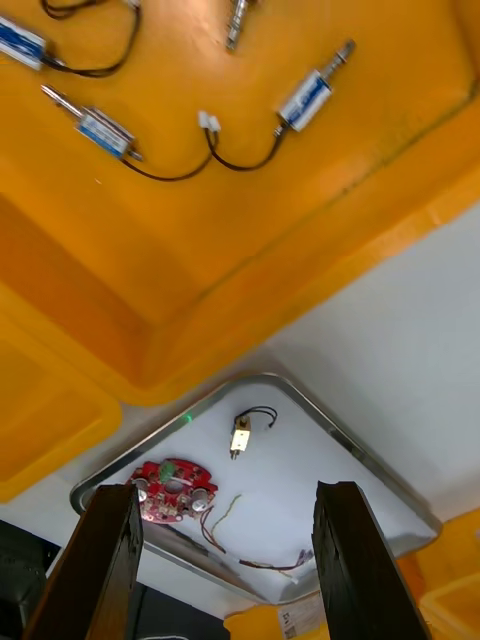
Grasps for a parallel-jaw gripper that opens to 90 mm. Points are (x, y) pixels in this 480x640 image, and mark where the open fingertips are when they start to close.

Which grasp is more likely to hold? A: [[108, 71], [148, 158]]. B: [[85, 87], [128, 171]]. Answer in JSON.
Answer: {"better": "B", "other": "slips"}

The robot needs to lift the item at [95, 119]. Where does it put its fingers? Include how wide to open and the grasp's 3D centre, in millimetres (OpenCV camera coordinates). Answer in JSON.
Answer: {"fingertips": [[91, 157], [122, 105]], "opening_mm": 36, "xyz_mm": [-73, -105, 230]}

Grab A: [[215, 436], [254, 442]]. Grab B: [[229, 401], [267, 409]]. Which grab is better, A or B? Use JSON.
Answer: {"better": "A", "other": "misses"}

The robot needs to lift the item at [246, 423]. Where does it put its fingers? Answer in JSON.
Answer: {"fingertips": [[218, 431], [255, 436]]}

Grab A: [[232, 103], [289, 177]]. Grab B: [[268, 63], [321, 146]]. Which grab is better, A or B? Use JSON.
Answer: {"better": "B", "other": "misses"}

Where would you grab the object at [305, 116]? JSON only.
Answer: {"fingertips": [[288, 67], [330, 115]]}

